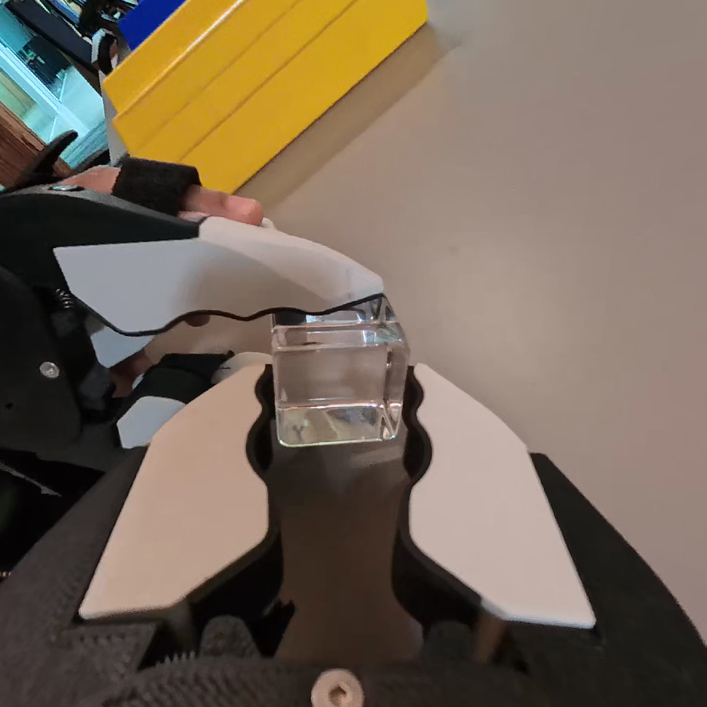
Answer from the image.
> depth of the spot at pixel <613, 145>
~0.230 m
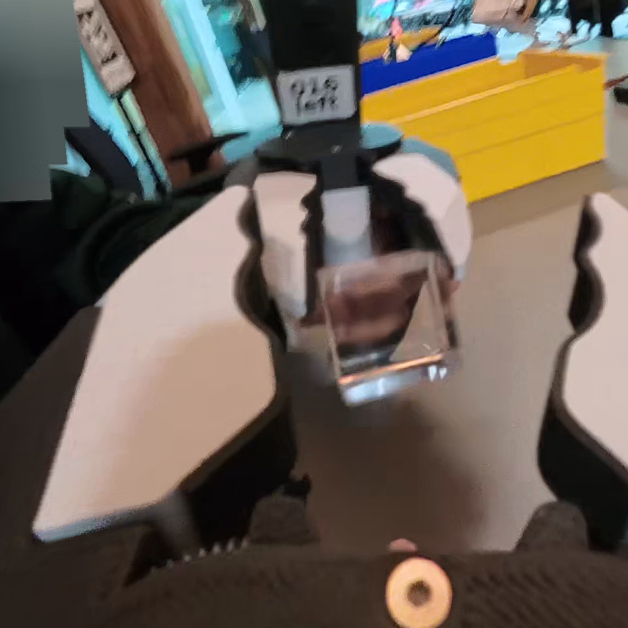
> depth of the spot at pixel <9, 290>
~0.396 m
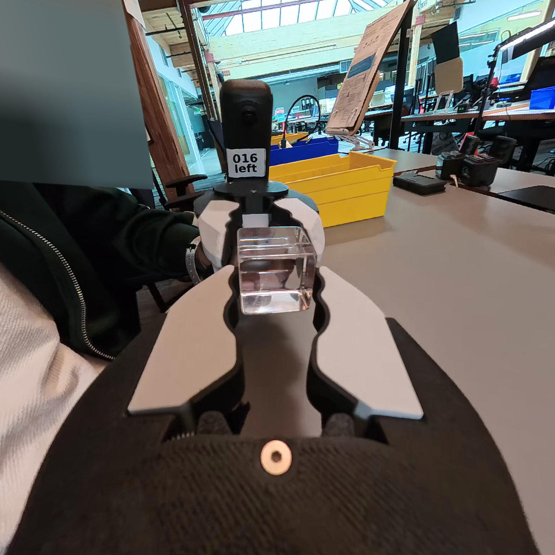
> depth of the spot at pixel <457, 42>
~1.955 m
